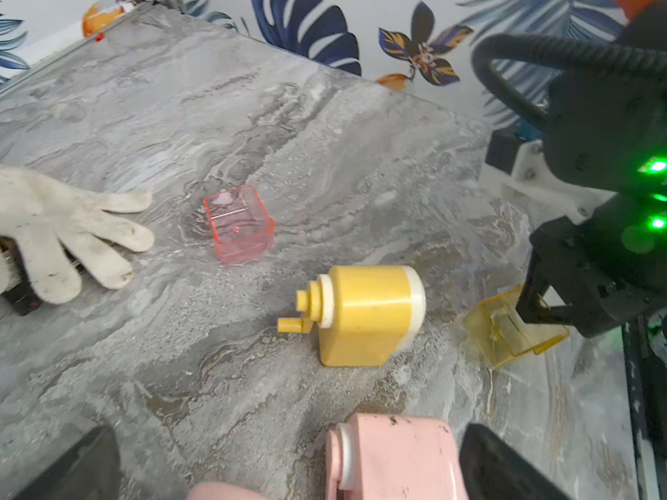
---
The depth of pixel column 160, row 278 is 32 cm.
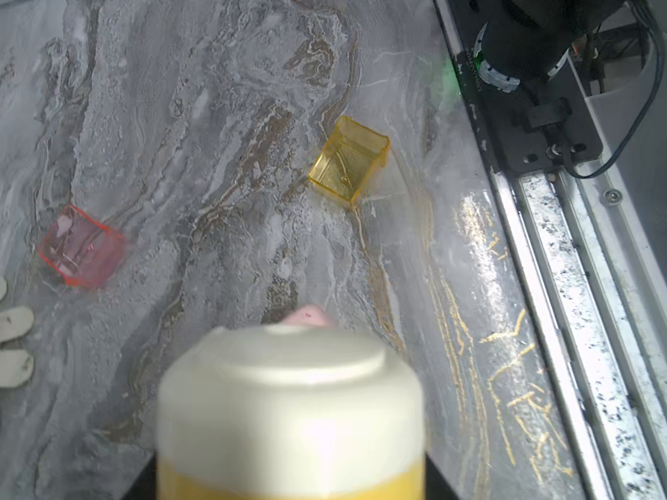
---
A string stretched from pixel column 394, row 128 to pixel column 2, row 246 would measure 40 cm.
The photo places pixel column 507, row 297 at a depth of 30 cm.
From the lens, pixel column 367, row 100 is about 34 cm away.
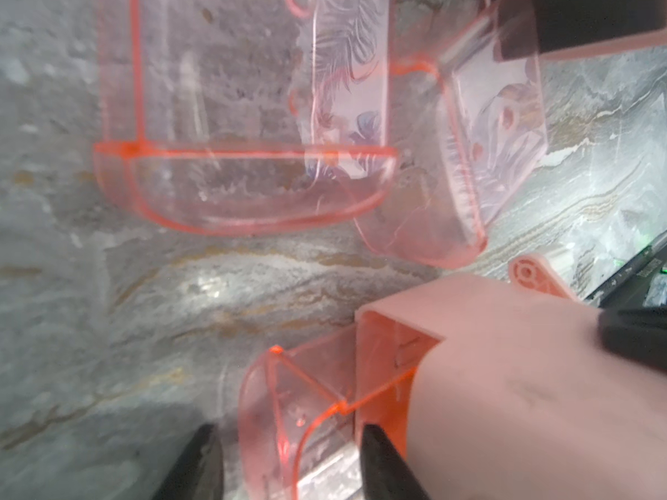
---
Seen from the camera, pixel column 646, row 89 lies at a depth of 26 cm.
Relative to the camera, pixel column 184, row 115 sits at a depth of 7 cm.
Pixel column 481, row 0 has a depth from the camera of 13 cm.
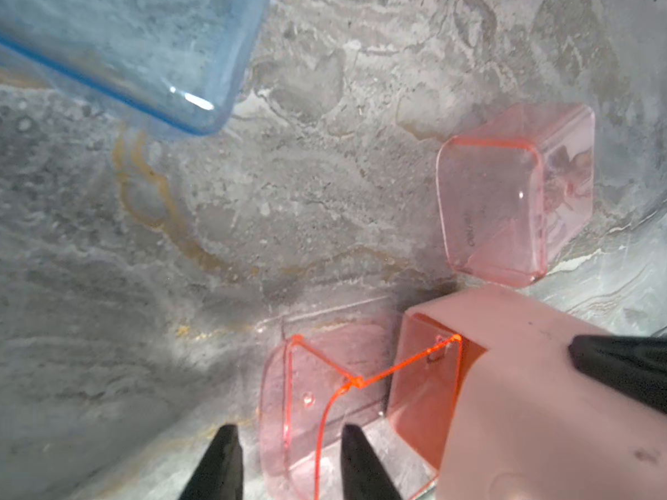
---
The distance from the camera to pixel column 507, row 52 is 16 cm.
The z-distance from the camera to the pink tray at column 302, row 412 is 13 cm.
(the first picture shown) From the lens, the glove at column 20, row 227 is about 26 cm away.
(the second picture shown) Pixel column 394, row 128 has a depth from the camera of 34 cm.
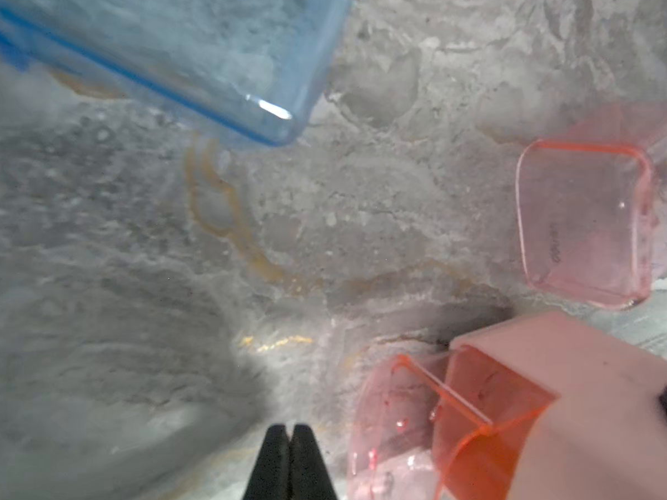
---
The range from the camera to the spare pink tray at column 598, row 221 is 13 cm.
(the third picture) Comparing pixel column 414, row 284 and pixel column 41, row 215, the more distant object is pixel column 414, row 284.
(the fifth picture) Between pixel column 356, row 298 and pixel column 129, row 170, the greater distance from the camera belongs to pixel column 356, row 298.
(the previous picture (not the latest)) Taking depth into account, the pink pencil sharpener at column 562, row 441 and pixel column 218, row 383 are 9 cm apart.
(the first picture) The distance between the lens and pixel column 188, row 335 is 29 cm.
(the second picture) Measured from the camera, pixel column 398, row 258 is 31 cm away.
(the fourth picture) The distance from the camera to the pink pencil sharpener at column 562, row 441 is 10 cm.
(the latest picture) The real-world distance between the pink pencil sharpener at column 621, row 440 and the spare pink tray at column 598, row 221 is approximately 6 cm.
